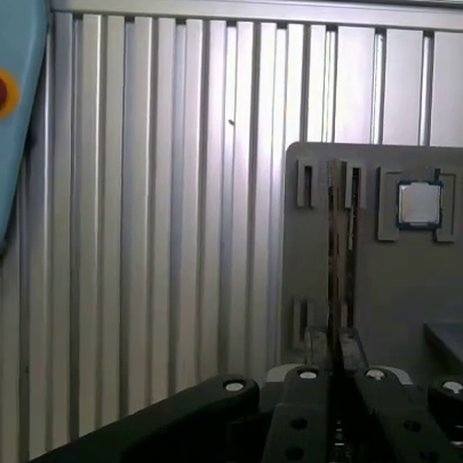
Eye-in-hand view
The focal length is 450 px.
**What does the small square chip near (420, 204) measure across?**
Approx. 3 centimeters.

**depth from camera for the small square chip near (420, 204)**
Approx. 35 centimeters.

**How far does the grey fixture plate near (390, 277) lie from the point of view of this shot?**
Approx. 36 centimeters.

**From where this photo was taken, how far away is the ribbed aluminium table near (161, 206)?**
Approx. 36 centimeters.

